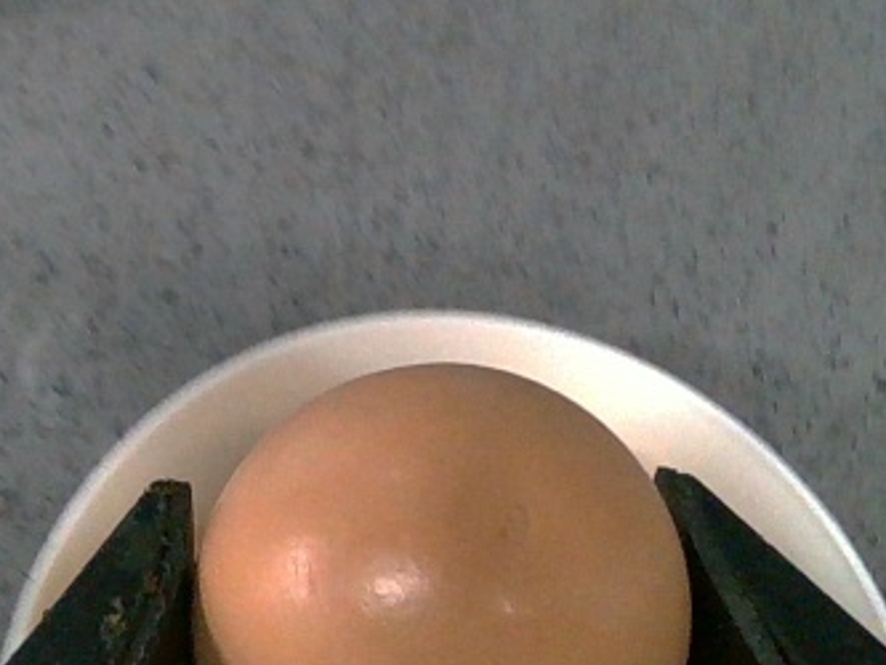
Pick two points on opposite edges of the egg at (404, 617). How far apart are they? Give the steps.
Real span: about 3.9 cm
Opposite edges: (198, 617), (687, 617)
Apparent span = 687 - 198 = 489 px
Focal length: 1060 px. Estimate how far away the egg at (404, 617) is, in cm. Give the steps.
Distance from the camera = focal length * real span / apparent span = 1060 * 3.9 / 489 = 8.5 cm
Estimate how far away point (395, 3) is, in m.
0.292
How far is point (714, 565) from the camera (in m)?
0.084
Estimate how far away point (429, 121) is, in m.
0.262
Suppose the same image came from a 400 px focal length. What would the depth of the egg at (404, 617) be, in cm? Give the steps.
Distance from the camera = focal length * real span / apparent span = 400 * 3.9 / 489 = 3.2 cm
